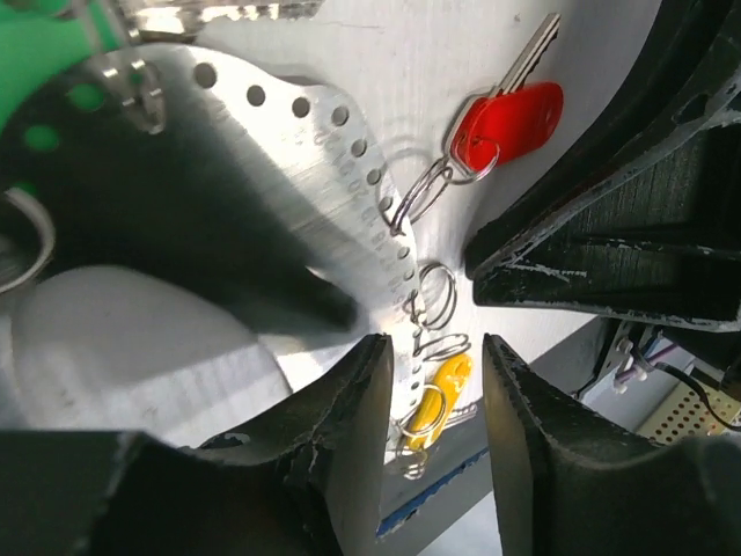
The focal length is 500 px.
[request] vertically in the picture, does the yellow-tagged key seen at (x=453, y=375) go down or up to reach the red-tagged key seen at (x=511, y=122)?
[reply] up
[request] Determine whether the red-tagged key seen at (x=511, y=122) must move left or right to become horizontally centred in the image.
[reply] left
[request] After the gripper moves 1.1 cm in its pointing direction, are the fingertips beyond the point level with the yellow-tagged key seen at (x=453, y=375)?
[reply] no
